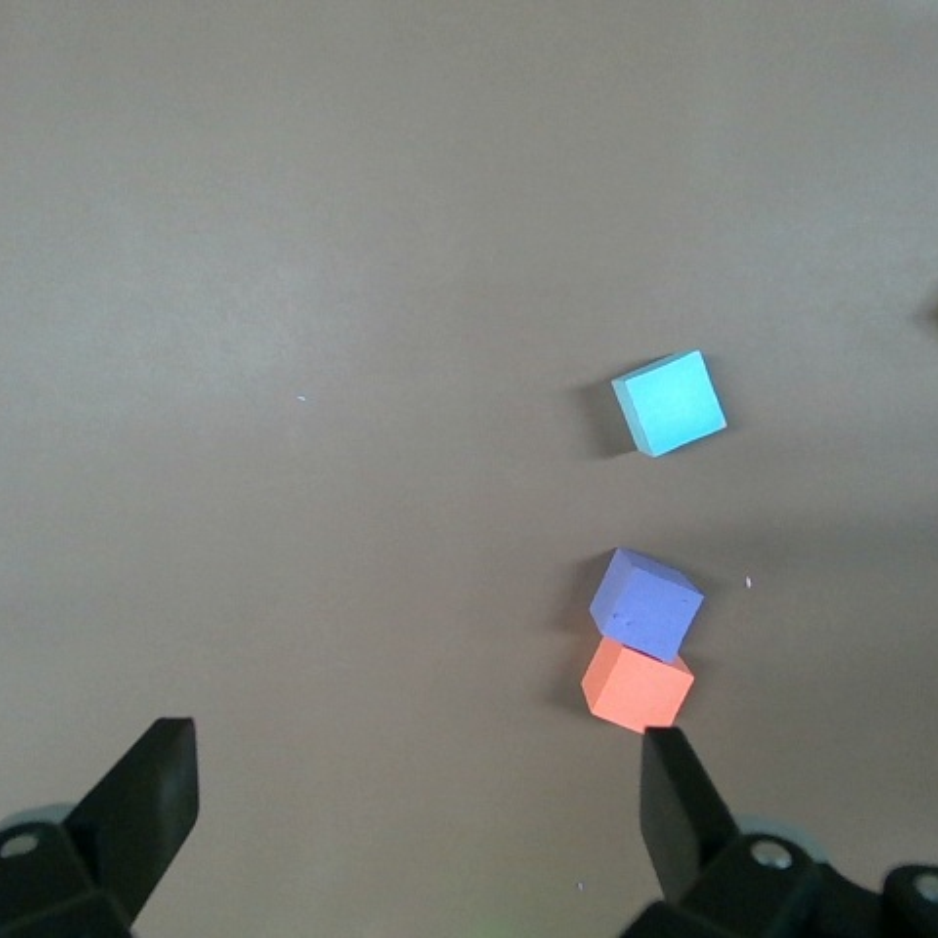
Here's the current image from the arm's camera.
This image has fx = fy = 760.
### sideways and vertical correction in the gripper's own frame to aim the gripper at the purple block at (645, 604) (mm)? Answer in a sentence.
The sideways and vertical offset from the gripper's axis to the purple block at (645, 604) is 145mm to the right and 71mm down.

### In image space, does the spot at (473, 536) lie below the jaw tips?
Nope.

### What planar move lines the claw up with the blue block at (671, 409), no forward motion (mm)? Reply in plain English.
160mm to the right and 77mm up to line up with the blue block at (671, 409).

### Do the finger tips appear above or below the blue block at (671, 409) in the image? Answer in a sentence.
In the image, the finger tips are below the blue block at (671, 409).

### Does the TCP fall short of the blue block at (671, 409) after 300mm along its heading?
yep

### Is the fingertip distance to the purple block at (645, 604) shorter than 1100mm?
yep

